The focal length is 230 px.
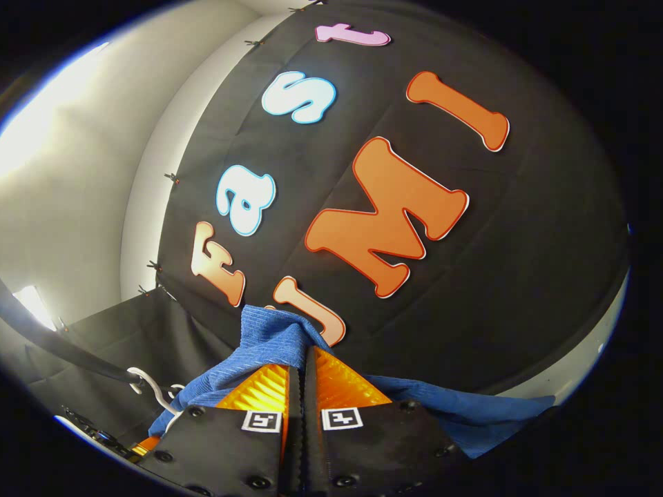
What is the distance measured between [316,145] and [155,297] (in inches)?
47.20

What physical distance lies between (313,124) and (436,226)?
46.0cm

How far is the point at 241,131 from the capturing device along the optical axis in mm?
621

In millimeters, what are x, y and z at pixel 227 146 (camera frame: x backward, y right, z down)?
(-656, -359, -426)

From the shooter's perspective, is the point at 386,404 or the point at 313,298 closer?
the point at 386,404

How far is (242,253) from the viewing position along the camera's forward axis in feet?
2.416

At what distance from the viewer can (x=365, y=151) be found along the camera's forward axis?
521 mm

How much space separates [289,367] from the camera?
0.104 metres

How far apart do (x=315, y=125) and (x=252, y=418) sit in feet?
2.214

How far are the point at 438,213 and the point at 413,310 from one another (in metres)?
0.325

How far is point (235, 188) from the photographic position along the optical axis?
683 millimetres

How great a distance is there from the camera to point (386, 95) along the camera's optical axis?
456mm

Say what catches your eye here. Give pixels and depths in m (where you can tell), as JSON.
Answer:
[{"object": "dark rail", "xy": [54, 346]}, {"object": "white hanger hook", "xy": [159, 396]}, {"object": "sweater", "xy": [275, 338], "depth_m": 0.131}]

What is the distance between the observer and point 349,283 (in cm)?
63.2

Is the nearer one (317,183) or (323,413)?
(323,413)

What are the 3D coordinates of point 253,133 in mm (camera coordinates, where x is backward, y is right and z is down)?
(-609, -243, -439)

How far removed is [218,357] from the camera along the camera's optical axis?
2.724 feet
